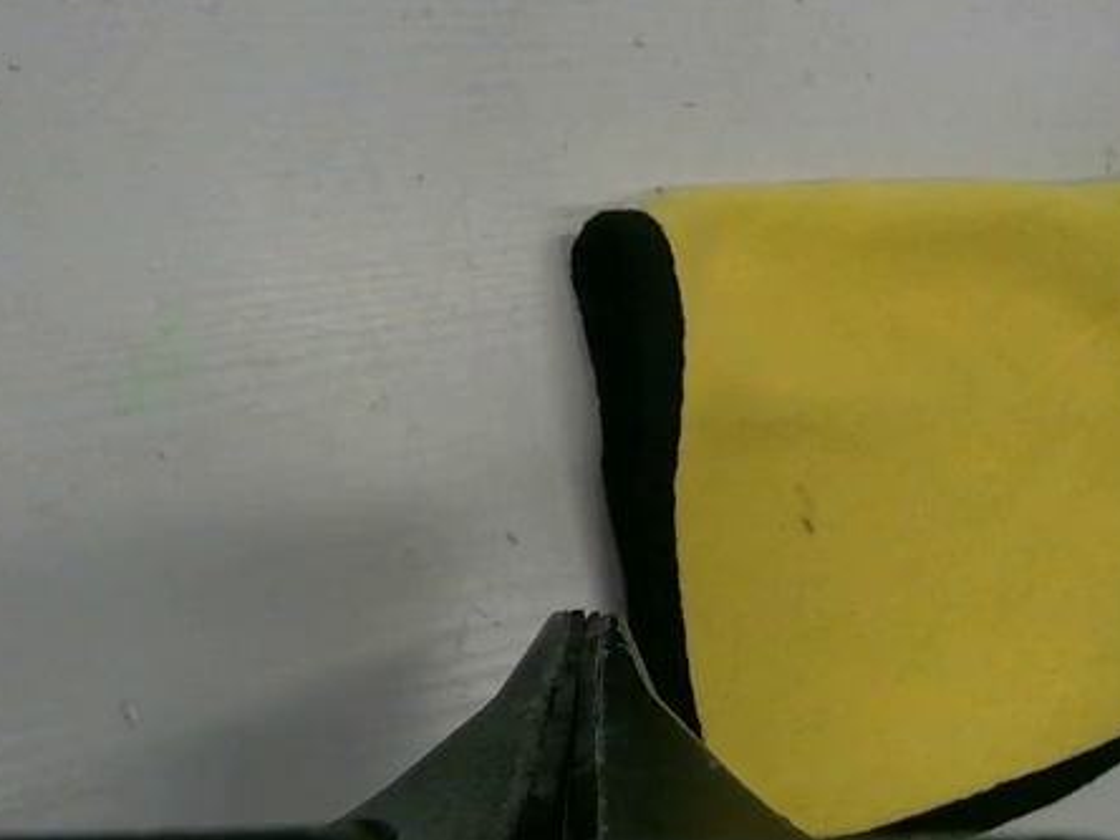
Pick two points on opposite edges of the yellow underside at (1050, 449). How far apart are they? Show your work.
Real size ≈ 14.2 cm
Edge pixels: (1042, 188), (1060, 760)
Apparent size = √((1060 − 1042)² + (760 − 188)²) = 572 px
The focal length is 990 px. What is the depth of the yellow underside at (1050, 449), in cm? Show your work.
Depth = focal length × real size / apparent size = 990 × 14.2 / 572 = 24.6 cm
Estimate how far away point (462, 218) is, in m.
0.19
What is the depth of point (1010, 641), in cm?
23.7
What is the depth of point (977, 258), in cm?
23.5
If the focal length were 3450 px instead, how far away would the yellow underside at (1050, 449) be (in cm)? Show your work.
Depth = focal length × real size / apparent size = 3450 × 14.2 / 572 = 85.6 cm
